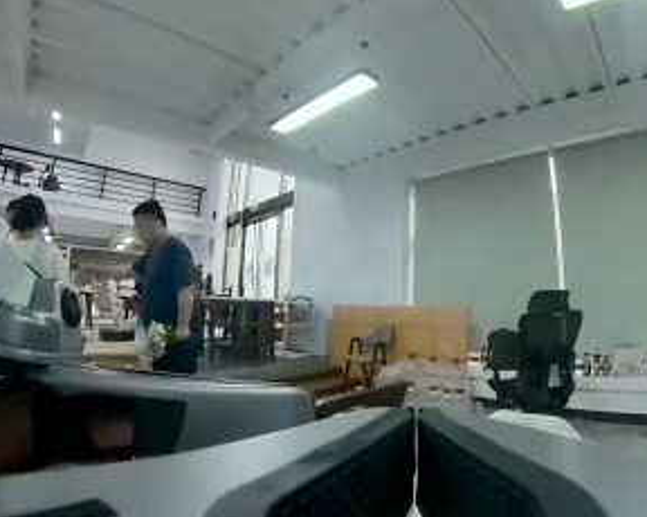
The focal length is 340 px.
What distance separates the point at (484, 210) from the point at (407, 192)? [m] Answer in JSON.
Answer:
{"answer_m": 1.08}
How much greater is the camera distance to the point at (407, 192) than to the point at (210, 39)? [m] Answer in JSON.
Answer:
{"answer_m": 1.81}
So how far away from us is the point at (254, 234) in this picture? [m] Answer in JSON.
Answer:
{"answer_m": 7.13}
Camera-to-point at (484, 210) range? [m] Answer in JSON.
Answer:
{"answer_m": 3.42}
